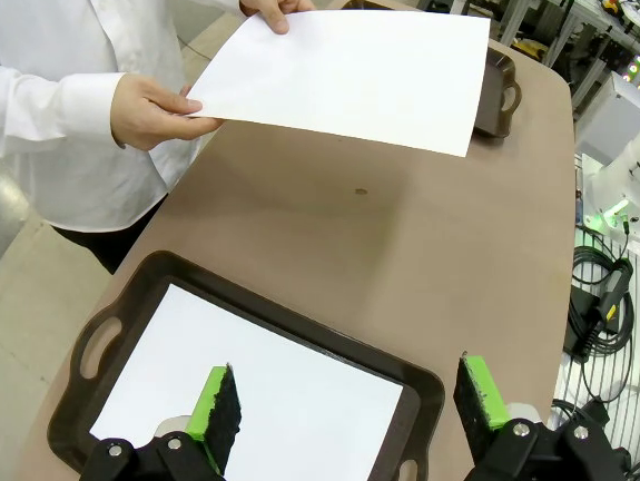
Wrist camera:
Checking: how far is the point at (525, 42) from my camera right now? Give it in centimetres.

189.5 cm

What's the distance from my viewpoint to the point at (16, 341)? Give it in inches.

47.1 in

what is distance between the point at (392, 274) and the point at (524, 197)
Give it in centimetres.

28.5 cm

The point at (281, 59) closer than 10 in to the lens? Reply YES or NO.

NO

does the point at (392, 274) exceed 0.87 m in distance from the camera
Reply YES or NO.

NO

